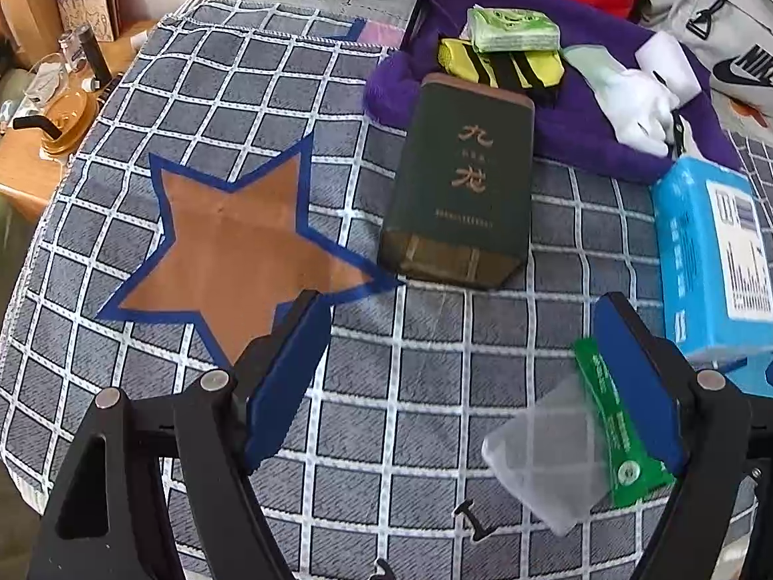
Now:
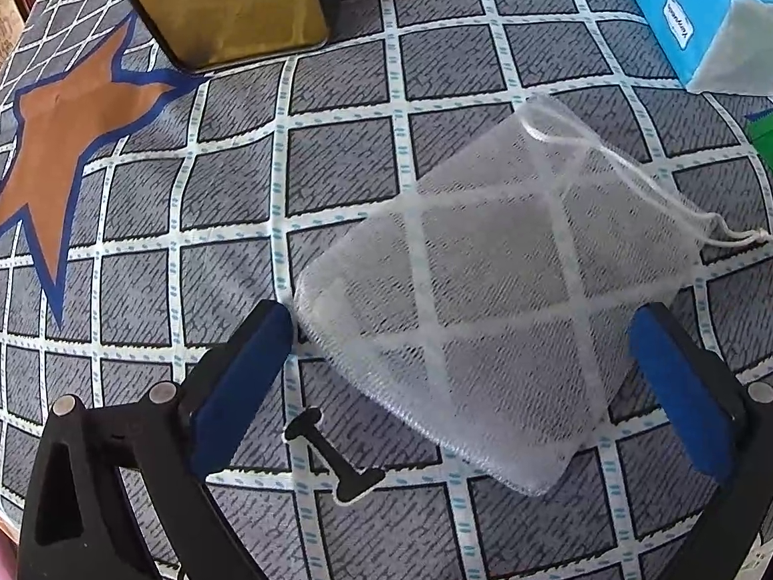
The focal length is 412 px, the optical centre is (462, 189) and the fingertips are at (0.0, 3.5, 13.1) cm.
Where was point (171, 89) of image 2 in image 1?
[371, 281]
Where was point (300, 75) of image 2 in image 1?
[476, 312]
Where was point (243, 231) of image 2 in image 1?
[442, 409]
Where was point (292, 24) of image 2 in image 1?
[469, 263]
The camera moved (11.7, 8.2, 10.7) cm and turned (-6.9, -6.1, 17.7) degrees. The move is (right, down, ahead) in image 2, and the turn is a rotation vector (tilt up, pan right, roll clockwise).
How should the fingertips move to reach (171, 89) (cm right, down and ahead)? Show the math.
In image 1: (371, 281)
Lens distortion: too large to triangulate
Depth by eye ≈ 14.8 cm
Right of the camera ≈ -13.2 cm
Down from the camera ≈ -4.5 cm
Offset = (right, down, depth) - fingertips = (-13.2, -4.5, 14.8) - (0.0, 3.5, 13.1) = (-13.2, -8.0, 1.7) cm
Is that point where the fingertips would close? no
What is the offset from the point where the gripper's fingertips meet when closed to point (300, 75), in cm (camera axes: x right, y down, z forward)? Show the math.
In image 1: (476, 312)
Lens distortion: large, but it mostly cancels out here
Without the rotation = (476, 312) rotated by (6.9, 6.1, -17.7) degrees = (548, 245)
Shift in x = 548 - 300 = 248 px
Pixels from centre = 548 - 462 = 86 px
Depth = (focal length * move right - pixels from centre * move ahead) / shift = (412 * 11.7 - 86 * 10.7) / 248 = (4820.4 - 920.2) / 248 = 3900.2 / 248 = 15.7 cm
Right of the camera ≈ -6.7 cm
Down from the camera ≈ -4.7 cm
Offset = (right, down, depth) - fingertips = (-6.7, -4.7, 15.7) - (0.0, 3.5, 13.1) = (-6.7, -8.2, 2.6) cm
Is that point where the fingertips would close? no
